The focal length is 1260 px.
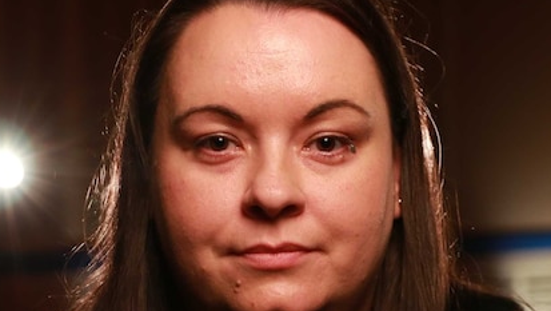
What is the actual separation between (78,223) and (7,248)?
0.31 metres

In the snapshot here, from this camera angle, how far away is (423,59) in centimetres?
577

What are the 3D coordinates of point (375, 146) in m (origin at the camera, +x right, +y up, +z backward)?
(0.11, 0.01, -1.38)

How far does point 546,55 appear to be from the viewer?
6581 mm

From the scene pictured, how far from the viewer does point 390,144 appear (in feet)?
4.65

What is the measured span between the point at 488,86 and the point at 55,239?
241cm

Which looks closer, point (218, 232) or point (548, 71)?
point (218, 232)

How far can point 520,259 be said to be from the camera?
6443mm

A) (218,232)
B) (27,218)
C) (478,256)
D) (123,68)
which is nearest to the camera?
(218,232)

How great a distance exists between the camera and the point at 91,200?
1798 mm

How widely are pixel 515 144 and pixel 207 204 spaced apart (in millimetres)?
5309

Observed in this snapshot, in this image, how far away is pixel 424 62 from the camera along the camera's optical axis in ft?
19.1

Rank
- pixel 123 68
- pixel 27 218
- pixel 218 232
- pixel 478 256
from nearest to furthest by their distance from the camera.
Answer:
pixel 218 232, pixel 123 68, pixel 27 218, pixel 478 256

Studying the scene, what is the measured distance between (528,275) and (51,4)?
9.32 feet

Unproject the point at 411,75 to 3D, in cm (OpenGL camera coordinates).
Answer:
(16, 9, -144)

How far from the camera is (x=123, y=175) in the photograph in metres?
1.51

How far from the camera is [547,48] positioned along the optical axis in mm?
6582

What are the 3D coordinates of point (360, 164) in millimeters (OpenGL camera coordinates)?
(92, -10, -1353)

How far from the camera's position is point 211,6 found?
1.40 metres

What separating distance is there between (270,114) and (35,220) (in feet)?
13.0

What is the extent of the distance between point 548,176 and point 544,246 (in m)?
0.36

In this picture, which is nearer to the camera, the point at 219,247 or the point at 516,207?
the point at 219,247
